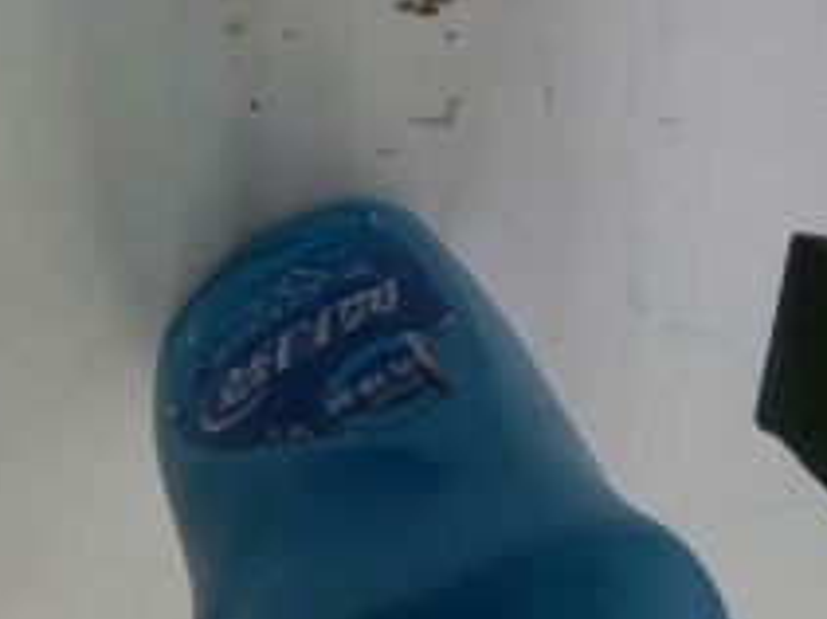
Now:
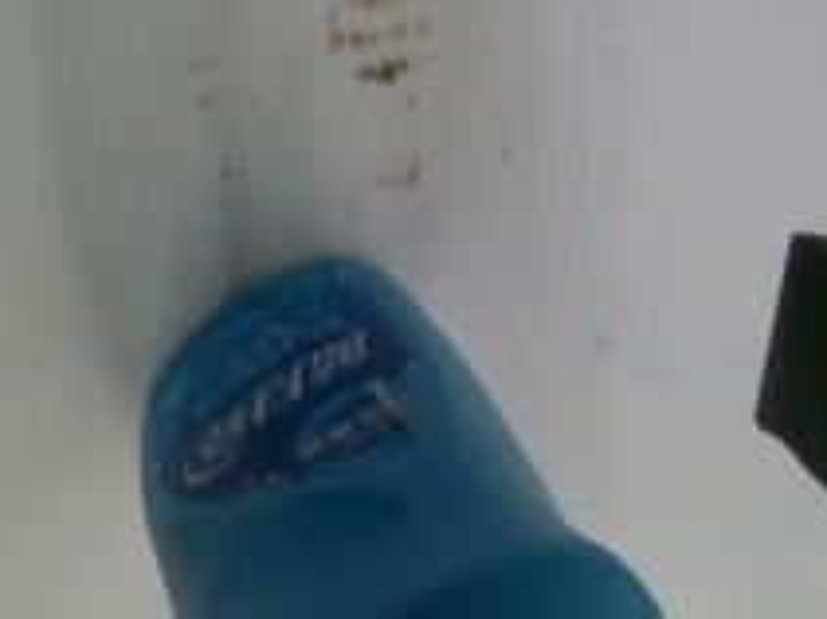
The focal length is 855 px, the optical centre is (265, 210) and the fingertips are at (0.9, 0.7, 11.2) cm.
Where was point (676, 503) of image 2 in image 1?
[702, 465]
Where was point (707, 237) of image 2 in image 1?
[753, 193]
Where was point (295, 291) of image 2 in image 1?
[322, 233]
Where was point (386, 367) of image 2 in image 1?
[421, 318]
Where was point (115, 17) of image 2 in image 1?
out of view
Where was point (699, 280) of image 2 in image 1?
[741, 238]
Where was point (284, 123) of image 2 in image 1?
[316, 55]
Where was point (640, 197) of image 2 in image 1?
[687, 149]
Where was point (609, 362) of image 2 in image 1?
[643, 319]
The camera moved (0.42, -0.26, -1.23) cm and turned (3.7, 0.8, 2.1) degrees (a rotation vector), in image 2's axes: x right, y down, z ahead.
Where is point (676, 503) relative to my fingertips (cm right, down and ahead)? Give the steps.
Match in image 1: (702, 465)
Lens distortion: small
With the camera's turn undone = (702, 465) rotated by (-3.7, -0.8, -2.1) degrees = (706, 508)
Parallax in x = 706 - 676 = 30 px
Pixels from centre = 706 - 265 = 441 px
Depth = (focal length · move right - pixels from centre · move ahead) / parallax = (855 · 0.42 - 441 · (-1.23)) / 30 = (359.1 - (-542.43)) / 30 = 901.53 / 30 = 30.1 cm
Right of the camera = (x - centre x) · depth / focal length = (676 - 265) · 30.1 / 855 = 14.5 cm
Down from the camera = (y - centre y) · depth / focal length = (503 - 210) · 30.1 / 855 = 10.3 cm
From the fingertips = (right, down, depth) - fingertips = (14.5, 10.3, 30.1) - (0.9, 0.7, 11.2) = (13.6, 9.6, 18.9) cm
Between the fingers? no
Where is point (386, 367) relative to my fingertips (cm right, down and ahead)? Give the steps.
Match in image 1: (421, 318)
Lens distortion: small
With the camera's turn undone = (421, 318) rotated by (-3.7, -0.8, -2.1) degrees = (415, 369)
Parallax in x = 415 - 386 = 29 px
Pixels from centre = 415 - 265 = 150 px
Depth = (focal length · move right - pixels from centre · move ahead) / parallax = (855 · 0.42 - 150 · (-1.23)) / 29 = (359.1 - (-184.5)) / 29 = 543.6 / 29 = 18.7 cm
Right of the camera = (x - centre x) · depth / focal length = (386 - 265) · 18.7 / 855 = 2.6 cm
Down from the camera = (y - centre y) · depth / focal length = (367 - 210) · 18.7 / 855 = 3.4 cm
From the fingertips = (right, down, depth) - fingertips = (2.6, 3.4, 18.7) - (0.9, 0.7, 11.2) = (1.7, 2.7, 7.5) cm
Between the fingers? no
